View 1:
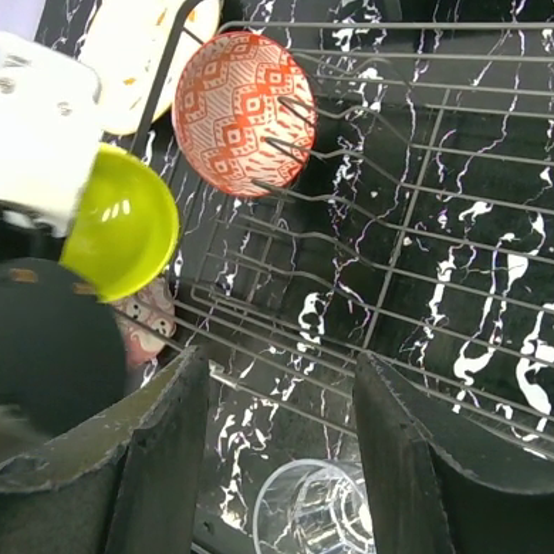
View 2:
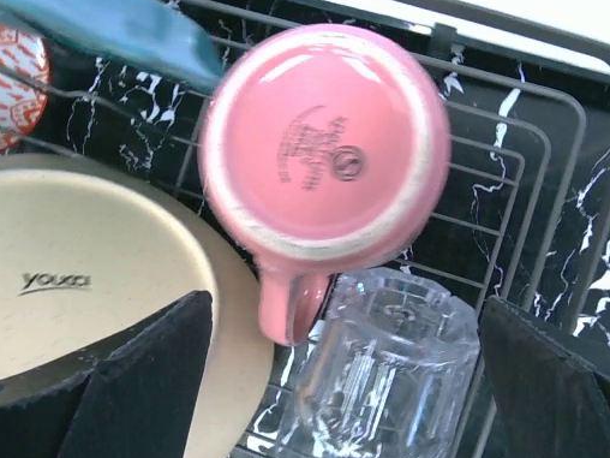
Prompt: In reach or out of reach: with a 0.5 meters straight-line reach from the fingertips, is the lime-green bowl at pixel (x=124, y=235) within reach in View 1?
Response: yes

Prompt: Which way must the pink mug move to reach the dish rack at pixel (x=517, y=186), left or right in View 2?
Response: right

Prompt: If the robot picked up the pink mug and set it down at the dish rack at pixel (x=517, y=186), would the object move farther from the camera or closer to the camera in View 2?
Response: farther

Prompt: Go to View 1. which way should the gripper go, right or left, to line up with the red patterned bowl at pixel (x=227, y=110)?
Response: left

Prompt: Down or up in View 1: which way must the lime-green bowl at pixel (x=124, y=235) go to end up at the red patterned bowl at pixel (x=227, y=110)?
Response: up

